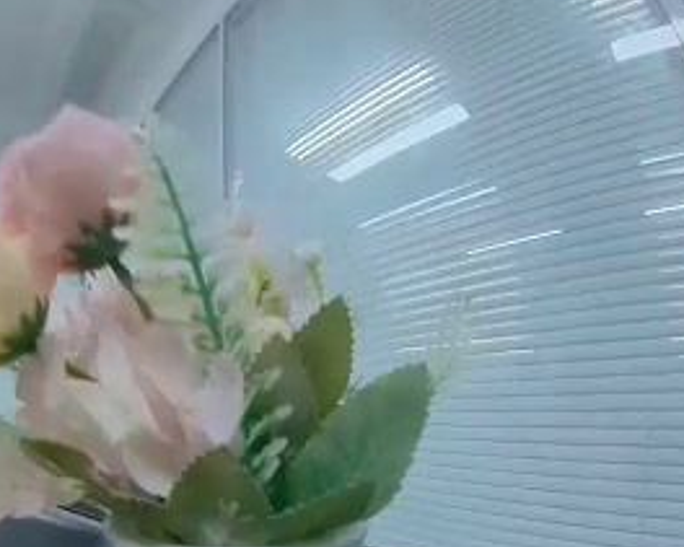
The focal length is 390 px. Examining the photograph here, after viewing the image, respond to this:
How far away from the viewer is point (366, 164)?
85.5cm

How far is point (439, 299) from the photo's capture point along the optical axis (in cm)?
68.3

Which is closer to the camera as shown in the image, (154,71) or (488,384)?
(488,384)

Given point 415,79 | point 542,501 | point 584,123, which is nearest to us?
point 542,501

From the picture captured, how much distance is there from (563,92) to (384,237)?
38.9 cm

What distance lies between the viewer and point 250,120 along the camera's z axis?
118.6 centimetres

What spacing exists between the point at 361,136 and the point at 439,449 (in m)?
0.646

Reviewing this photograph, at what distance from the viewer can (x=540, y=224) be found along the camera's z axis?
597mm

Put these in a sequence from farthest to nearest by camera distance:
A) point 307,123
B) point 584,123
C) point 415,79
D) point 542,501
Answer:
point 307,123
point 415,79
point 584,123
point 542,501

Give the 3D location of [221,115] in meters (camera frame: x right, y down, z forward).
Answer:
(-0.376, -0.540, 1.300)

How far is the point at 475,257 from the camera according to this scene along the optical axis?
657mm

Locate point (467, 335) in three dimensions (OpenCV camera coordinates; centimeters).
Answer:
(20.4, 9.2, 63.4)

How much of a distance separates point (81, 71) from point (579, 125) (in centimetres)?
319.6

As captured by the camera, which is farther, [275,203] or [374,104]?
[275,203]

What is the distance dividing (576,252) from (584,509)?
352 millimetres

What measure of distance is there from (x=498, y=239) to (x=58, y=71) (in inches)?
123.22

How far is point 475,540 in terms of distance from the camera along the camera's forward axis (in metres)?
0.522

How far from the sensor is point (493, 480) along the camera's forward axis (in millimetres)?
539

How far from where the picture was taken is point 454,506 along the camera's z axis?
22.12 inches

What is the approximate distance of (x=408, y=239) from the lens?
0.750 meters

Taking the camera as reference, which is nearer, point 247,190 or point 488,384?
point 488,384

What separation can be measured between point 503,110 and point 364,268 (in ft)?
1.228

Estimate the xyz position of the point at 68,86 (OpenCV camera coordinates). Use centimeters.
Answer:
(-193.5, -156.6, 259.1)
